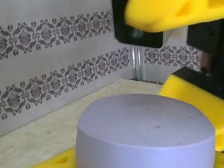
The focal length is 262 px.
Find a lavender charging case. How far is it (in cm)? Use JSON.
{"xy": [144, 158], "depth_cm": 5.7}
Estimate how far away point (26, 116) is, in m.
0.626
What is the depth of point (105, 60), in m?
0.839
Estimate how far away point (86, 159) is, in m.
0.063
